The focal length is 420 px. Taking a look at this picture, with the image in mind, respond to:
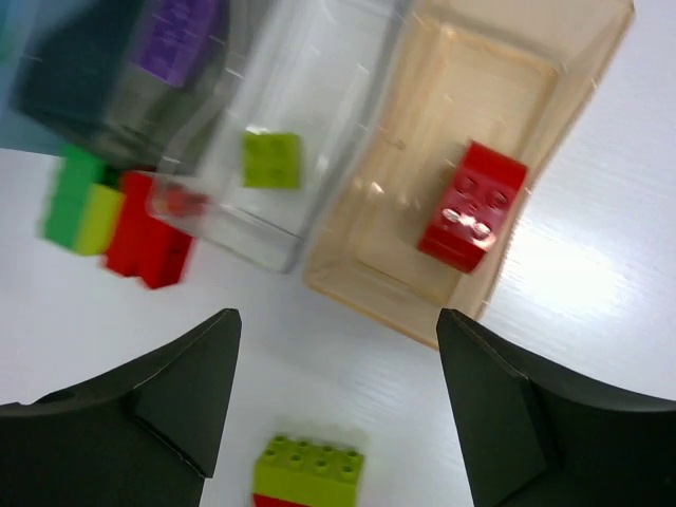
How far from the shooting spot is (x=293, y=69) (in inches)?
9.87

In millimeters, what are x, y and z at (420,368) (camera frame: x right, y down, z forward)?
(46, 67, 253)

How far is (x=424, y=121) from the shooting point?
9.43 inches

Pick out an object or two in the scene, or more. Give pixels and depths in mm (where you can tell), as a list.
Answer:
- clear bin (317, 95)
- tan bin (423, 275): 247 mm

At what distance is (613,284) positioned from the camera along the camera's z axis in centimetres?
22.8

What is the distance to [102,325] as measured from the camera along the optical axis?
0.294 m

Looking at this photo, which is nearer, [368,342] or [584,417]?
[584,417]

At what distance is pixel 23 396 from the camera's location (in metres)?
0.313

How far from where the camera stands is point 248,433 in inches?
11.00

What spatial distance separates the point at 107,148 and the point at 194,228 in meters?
0.067

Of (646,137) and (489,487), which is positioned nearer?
(489,487)

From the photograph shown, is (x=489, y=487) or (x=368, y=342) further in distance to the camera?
(x=368, y=342)

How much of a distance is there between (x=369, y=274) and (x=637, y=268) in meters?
0.148

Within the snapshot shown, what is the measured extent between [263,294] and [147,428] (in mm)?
190

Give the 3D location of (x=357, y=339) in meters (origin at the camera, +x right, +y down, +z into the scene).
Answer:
(0.007, 0.050, 0.259)

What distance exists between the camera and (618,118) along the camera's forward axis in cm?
22.0

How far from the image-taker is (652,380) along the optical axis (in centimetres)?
22.9

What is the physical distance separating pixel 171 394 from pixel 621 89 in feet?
0.838
